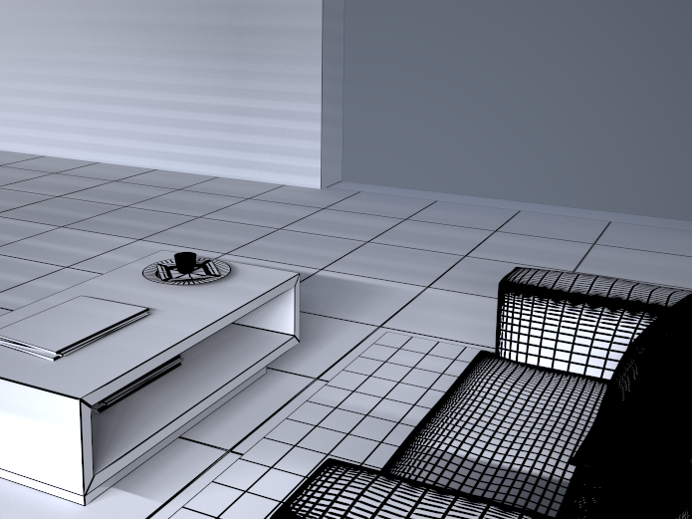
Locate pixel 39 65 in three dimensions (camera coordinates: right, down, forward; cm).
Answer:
(-266, -168, 747)

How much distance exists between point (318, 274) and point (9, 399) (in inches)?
90.8

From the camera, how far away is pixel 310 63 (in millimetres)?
6337

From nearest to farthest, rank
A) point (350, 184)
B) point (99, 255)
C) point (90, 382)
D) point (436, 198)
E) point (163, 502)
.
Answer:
point (90, 382), point (163, 502), point (99, 255), point (436, 198), point (350, 184)

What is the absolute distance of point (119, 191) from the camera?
6.40m

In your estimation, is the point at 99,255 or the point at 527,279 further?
the point at 99,255

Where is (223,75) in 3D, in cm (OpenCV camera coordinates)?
(-95, -142, 669)

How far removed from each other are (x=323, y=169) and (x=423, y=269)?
204 cm

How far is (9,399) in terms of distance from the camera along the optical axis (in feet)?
8.16

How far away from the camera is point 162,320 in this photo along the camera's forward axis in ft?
9.55

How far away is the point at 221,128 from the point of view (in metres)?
6.82

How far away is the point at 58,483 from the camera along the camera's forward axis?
248 centimetres

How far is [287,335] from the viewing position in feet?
11.3

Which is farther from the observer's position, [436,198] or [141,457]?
[436,198]

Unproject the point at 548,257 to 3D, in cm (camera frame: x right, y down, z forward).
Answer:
(114, -1, 498)

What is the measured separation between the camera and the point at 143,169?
7.18 m

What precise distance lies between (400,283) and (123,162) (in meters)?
3.67

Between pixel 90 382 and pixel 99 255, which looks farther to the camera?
pixel 99 255

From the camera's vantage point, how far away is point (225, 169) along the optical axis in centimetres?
691

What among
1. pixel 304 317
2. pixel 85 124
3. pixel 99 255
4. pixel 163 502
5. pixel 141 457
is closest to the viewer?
pixel 163 502

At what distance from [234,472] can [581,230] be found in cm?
342

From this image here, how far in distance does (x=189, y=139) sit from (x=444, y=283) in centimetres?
321

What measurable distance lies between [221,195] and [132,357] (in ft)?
12.4
